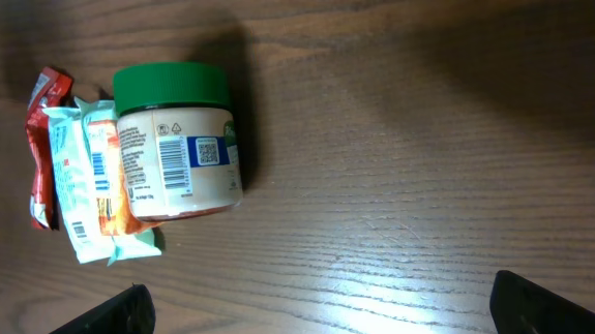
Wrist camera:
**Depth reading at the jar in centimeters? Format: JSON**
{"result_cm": 18.0}

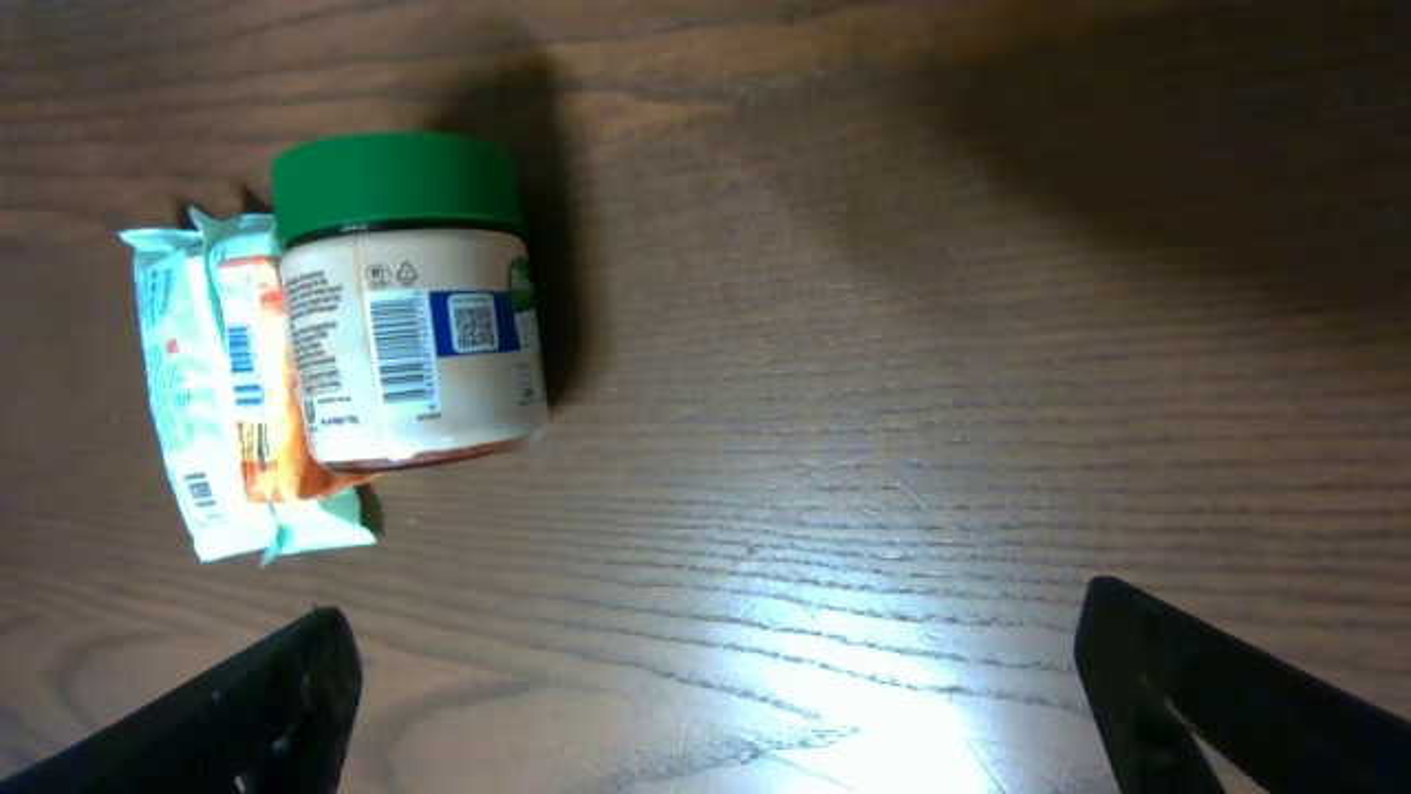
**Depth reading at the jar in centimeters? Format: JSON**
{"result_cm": 18.0}

